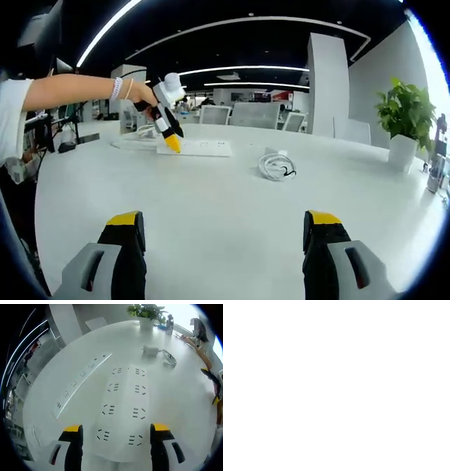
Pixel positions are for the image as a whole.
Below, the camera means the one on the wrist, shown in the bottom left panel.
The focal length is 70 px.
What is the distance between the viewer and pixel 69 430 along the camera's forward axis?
0.245ft

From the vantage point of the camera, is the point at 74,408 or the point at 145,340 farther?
the point at 145,340

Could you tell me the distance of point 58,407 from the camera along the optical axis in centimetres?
16.8

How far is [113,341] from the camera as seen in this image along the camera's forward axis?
0.994 feet

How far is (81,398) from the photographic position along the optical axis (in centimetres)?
17.1

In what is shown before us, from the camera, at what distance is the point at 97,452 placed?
0.285 feet

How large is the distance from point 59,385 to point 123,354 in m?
0.256

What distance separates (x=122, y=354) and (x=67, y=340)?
2305 millimetres

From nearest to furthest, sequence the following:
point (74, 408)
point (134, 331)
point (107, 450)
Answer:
point (107, 450), point (74, 408), point (134, 331)

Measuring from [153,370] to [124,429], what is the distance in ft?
0.564

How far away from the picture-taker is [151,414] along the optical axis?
13.2 cm

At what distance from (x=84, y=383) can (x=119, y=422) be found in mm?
146

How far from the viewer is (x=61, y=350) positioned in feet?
1.369

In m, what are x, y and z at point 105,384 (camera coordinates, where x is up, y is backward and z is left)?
(0.018, -0.181, 0.022)

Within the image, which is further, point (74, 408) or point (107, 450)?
point (74, 408)

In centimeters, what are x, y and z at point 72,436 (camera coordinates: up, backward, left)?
(-5.3, -6.6, 5.0)

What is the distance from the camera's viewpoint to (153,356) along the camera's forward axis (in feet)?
0.704
